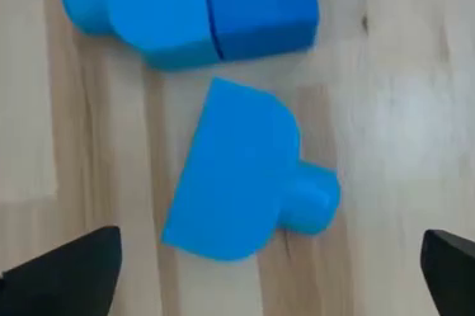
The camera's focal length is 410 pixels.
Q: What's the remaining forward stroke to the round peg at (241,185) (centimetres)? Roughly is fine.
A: around 4 cm
